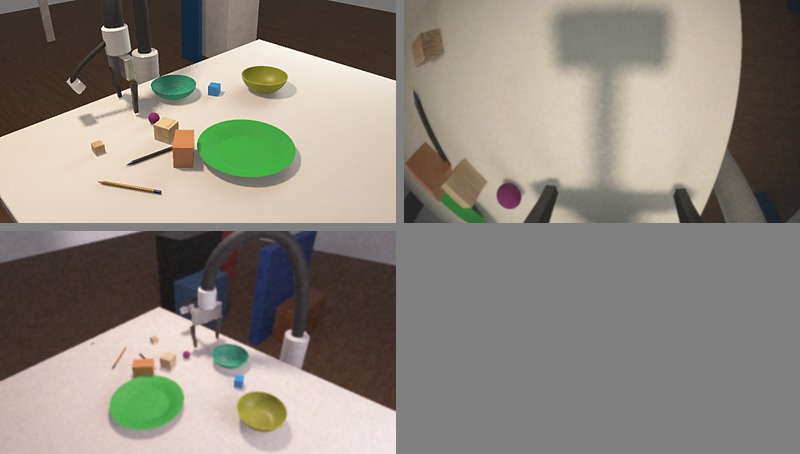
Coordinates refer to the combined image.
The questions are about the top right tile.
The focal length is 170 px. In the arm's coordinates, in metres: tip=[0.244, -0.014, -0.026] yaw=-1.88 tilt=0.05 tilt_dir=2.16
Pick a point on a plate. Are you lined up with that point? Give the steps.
Plate: pixel (467, 215)
Going straight down, the gripper lands at: (616, 185)
Error right in the image ≈ -0.357 m
Error up in the image ≈ -0.198 m
Image right, in the arm's axes = (cos(yaw), sin(yaw)) = (cos(-1.88), sin(-1.88)) = (-0.304, -0.953)
Image up, in the arm's axes = (-sin(yaw), cos(yaw)) = (0.953, -0.304)
Move = error right * image right + error up * image up = -0.357 * (-0.304, -0.953) + (-0.198) * (0.953, -0.304) = (-0.080, 0.400) m
Goal = tip + move = (0.244, -0.014) + (-0.080, 0.400) = (0.164, 0.386) m
Distance to move = sqrt((-0.080)^2 + 0.400^2) = 0.408 m
Lined up (within 0.02 m)? 0.408 >= 0.02, so no
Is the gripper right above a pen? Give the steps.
Pen: pixel (429, 129)
Going straight down, the gripper lands at: (616, 185)
Error right in the image ≈ -0.227 m
Error up in the image ≈ 0.052 m
Image right, in the arm's axes = (cos(yaw), sin(yaw)) = (cos(-1.88), sin(-1.88)) = (-0.304, -0.953)
Image up, in the arm's axes = (-sin(yaw), cos(yaw)) = (0.953, -0.304)
Move = error right * image right + error up * image up = -0.227 * (-0.304, -0.953) + 0.052 * (0.953, -0.304) = (0.119, 0.201) m
Goal = tip + move = (0.244, -0.014) + (0.119, 0.201) = (0.363, 0.187) m
Distance to move = sqrt(0.119^2 + 0.201^2) = 0.234 m
Lined up (within 0.02 m)? 0.234 >= 0.02, so no
